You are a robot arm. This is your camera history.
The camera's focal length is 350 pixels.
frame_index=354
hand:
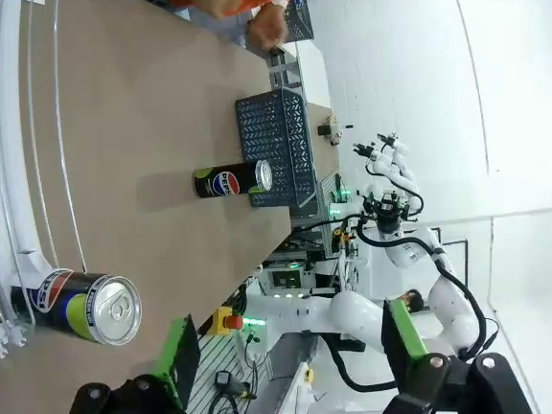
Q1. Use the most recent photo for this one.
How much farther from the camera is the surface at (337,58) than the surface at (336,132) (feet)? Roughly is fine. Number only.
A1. 4

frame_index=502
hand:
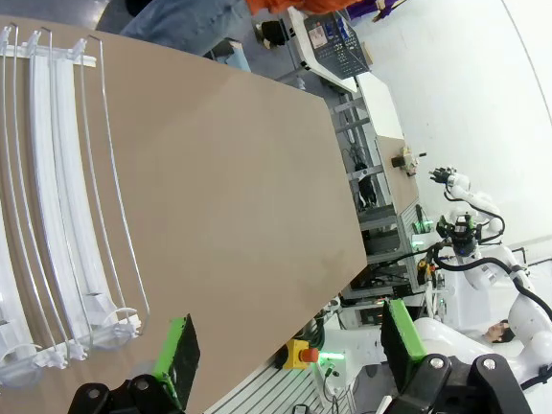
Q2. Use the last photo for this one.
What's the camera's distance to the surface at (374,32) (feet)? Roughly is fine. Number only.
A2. 13

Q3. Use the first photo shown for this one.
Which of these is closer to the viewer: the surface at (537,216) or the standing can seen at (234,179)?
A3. standing can seen at (234,179)

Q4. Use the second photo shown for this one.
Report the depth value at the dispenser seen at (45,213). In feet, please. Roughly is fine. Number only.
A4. 1

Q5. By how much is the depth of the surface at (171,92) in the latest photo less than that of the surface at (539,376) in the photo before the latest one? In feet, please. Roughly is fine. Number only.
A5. 6

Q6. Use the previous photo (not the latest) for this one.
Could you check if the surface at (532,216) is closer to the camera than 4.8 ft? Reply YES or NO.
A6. NO

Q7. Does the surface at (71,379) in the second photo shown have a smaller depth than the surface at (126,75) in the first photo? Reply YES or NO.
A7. YES

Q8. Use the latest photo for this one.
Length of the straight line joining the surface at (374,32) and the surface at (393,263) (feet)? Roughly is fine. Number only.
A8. 10

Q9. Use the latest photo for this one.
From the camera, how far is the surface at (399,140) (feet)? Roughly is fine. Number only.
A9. 9

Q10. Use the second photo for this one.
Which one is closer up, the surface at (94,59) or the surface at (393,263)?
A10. surface at (94,59)

